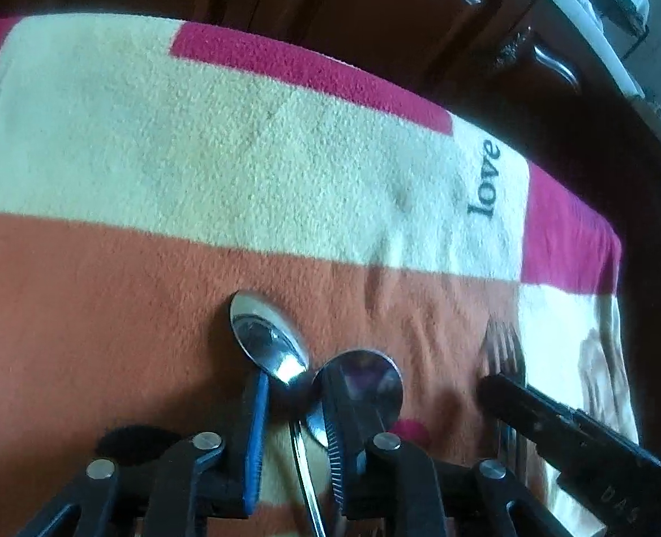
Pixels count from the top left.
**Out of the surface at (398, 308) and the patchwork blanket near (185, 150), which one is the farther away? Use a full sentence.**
Looking at the surface at (398, 308) and the patchwork blanket near (185, 150), the one further back is the surface at (398, 308).

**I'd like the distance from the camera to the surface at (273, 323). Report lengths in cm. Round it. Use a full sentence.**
The distance between the lens and the surface at (273, 323) is 13 cm.

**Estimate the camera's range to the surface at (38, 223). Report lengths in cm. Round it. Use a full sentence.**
The surface at (38, 223) is at a depth of 10 cm.

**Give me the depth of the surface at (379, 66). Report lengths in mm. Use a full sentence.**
Seen from the camera, the surface at (379, 66) lies at a depth of 537 mm.

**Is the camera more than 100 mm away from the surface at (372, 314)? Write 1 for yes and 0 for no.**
1

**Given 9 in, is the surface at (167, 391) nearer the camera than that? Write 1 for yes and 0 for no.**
1

